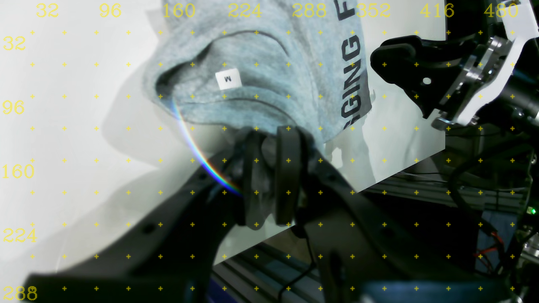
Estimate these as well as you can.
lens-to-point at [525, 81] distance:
7.5 inches
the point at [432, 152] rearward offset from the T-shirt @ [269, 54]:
13.0 inches
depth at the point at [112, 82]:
5.8 inches
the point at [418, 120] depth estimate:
17.0 inches
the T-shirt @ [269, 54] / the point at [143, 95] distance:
3.6 inches
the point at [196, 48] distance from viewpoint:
5.2 inches
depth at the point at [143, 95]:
6.2 inches
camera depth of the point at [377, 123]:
13.4 inches
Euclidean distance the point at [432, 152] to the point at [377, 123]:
8.9 inches
